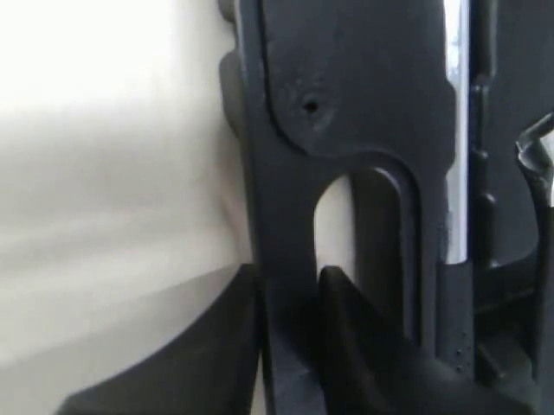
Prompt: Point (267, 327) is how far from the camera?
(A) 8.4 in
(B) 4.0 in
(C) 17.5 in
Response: B

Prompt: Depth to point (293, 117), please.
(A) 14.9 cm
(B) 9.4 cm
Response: B

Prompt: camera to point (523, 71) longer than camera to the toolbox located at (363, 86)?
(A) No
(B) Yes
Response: B

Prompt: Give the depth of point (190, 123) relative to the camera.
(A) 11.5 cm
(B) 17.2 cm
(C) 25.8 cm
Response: A

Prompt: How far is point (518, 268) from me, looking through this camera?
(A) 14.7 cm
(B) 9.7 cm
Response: A

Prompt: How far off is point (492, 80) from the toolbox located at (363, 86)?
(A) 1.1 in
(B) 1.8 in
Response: B

